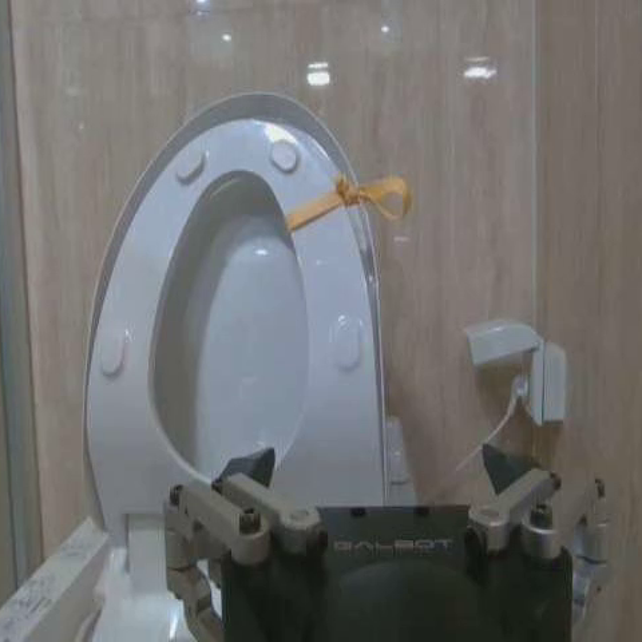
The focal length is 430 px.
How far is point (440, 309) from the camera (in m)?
0.862
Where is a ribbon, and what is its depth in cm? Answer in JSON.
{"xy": [349, 194], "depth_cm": 54.2}
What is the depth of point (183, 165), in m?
0.575
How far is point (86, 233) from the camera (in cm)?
86.9
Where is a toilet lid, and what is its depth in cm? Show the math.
Location: (236, 347)
Edges: (92, 320), (377, 304)
Apparent size = sqrt((377 - 92)^2 + (320 - 304)^2) = 285 px
Physical size ≈ 37.3 cm
Depth = focal length * physical size / apparent size = 430 * 37.3 / 285 = 56.3 cm
